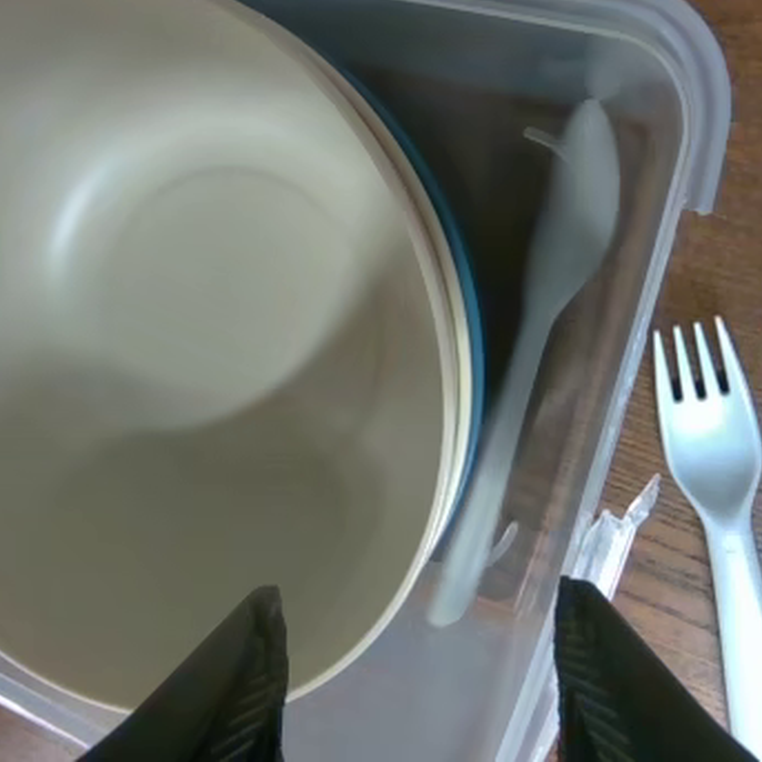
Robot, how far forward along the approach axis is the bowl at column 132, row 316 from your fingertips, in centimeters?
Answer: 14.3 centimeters.
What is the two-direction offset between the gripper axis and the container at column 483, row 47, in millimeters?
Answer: 23 millimeters to the right, then 67 millimeters up.
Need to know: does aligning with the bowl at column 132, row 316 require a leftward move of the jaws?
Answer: Yep.
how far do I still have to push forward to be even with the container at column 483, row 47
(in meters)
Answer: 0.151 meters.
